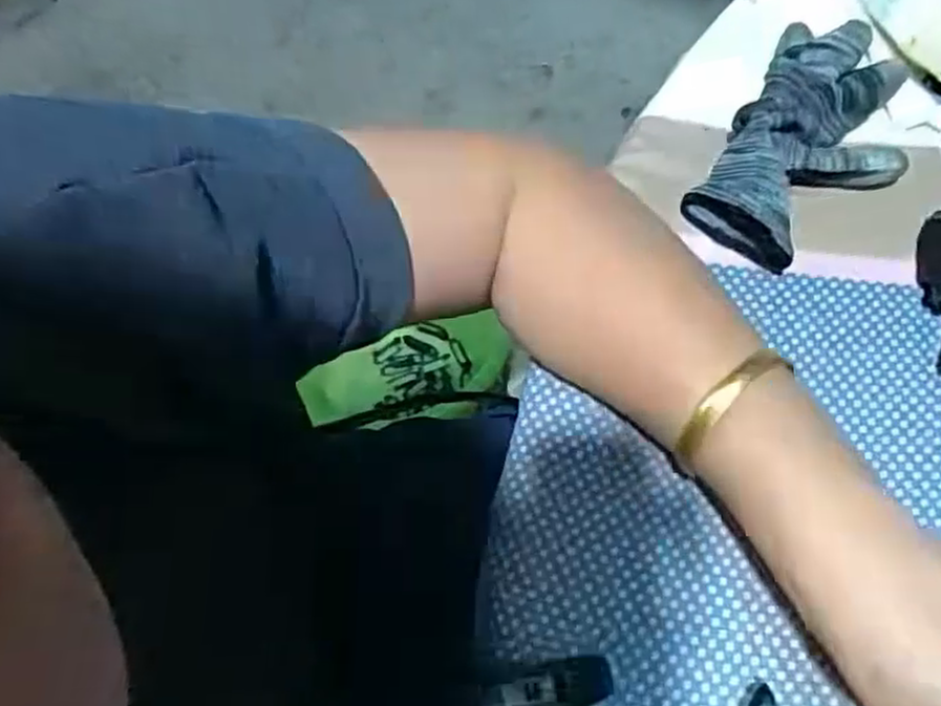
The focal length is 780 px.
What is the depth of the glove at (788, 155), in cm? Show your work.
Edges: (869, 24), (731, 250)
True span ≈ 12.7 cm
Apparent span = √((869 - 731)² + (250 - 24)²) = 265 px
Distance = focal length × true span / apparent span = 780 × 12.7 / 265 = 37.4 cm
